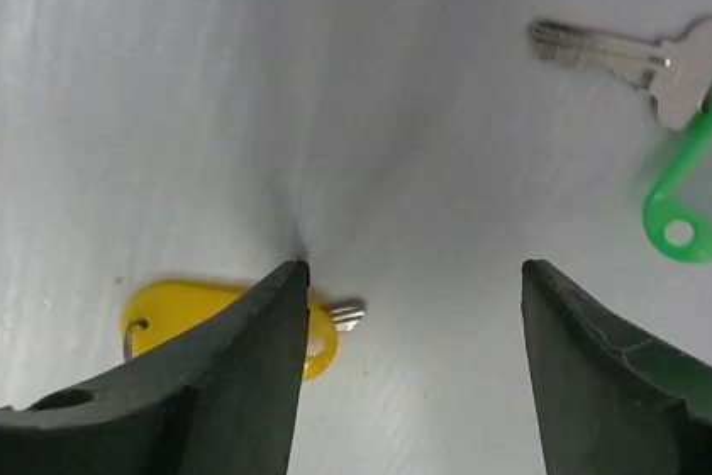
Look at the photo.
Question: Are you pointing at the stamped key at (678, 72) closely enough that the miss is under 5 cm? Reply YES or NO.
Answer: NO.

Question: Which side would I find the yellow tag at (165, 309) on relative to my fingers, left or right? Use a full sentence.
Answer: From the hand's current position, the yellow tag at (165, 309) is to the left.

